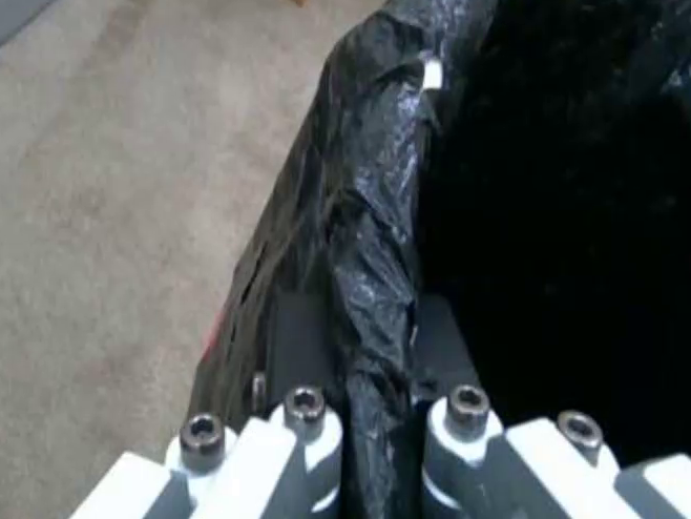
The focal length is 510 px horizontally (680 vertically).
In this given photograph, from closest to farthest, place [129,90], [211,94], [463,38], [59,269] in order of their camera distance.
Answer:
[463,38], [59,269], [129,90], [211,94]

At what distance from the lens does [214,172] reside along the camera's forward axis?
0.719 metres

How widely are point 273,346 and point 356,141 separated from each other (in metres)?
0.035

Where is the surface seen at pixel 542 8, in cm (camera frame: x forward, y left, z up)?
(15.3, -5.6, 5.3)

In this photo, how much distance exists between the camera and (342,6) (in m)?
1.270

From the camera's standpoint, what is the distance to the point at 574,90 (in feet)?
0.590

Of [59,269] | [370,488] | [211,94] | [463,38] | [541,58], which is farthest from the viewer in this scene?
[211,94]

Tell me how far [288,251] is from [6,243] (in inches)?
20.24

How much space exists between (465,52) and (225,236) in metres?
0.566

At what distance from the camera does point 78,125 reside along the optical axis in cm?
64.5

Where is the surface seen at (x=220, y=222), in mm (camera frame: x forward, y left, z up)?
(670, 165, 37)

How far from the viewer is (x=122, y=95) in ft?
2.359

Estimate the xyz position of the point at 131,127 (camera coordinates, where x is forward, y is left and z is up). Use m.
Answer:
(0.691, 0.294, 0.136)

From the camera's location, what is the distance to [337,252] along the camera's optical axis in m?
0.094

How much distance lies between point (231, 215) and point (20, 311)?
10.97 inches

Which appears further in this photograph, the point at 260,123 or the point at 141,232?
the point at 260,123

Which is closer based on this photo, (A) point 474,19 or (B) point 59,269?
(A) point 474,19

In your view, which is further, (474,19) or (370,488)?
(474,19)

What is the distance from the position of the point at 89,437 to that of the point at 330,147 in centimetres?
42.1

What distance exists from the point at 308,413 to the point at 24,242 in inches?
21.66

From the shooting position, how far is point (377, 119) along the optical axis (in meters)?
0.103

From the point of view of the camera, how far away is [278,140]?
0.831m

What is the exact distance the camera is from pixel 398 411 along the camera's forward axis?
84mm
